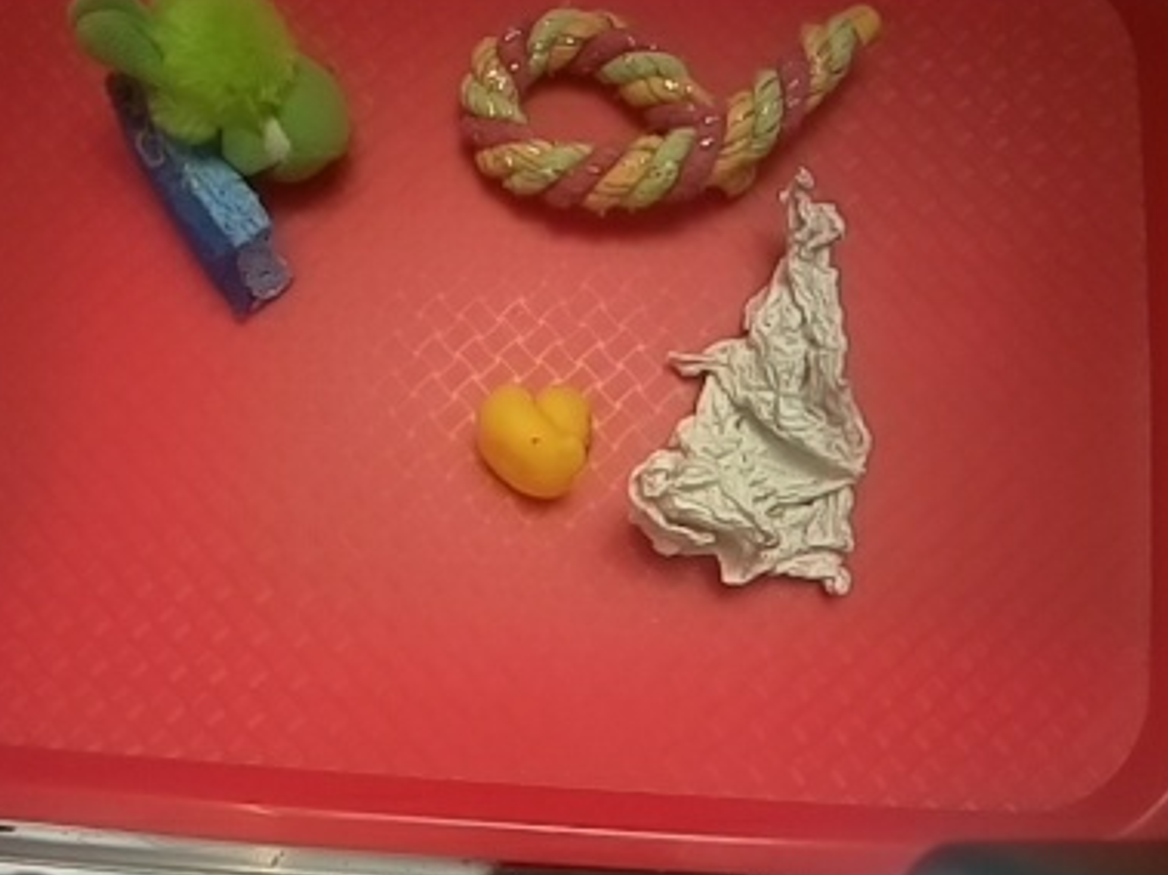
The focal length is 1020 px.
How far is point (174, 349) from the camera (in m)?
0.300
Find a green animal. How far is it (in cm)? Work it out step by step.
Location: (217, 63)
Edge pixels: (157, 122), (277, 11)
Size in pixels = √((277 − 157)² + (122 − 11)²) = 163 px
Physical size ≈ 4.4 cm
Depth = focal length × physical size ÷ size in pixels = 1020 × 4.4 ÷ 163 = 27.5 cm
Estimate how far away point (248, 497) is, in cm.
29.6
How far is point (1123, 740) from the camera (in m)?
0.284
